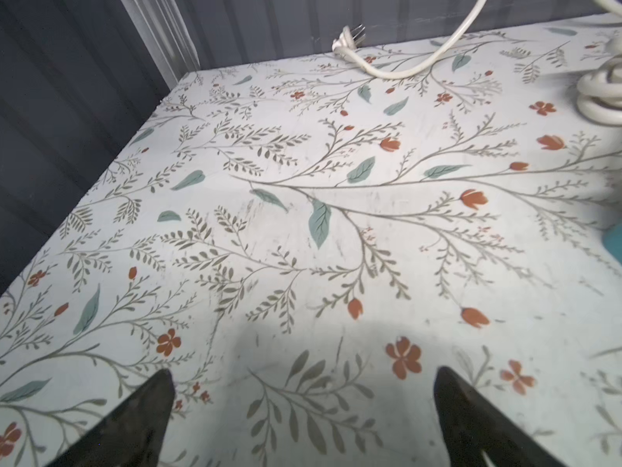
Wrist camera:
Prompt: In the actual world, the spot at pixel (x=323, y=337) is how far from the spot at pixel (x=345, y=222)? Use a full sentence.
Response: The estimated distance from the spot at pixel (x=345, y=222) to the spot at pixel (x=323, y=337) is 2.8 inches.

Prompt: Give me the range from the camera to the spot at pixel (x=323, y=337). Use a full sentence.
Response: In camera coordinates, the spot at pixel (x=323, y=337) has a depth of 5.4 inches.

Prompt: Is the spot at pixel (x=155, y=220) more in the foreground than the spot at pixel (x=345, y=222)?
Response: no

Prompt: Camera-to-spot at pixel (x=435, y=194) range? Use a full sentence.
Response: Relative to the camera, the spot at pixel (x=435, y=194) sits at a depth of 7.0 inches.

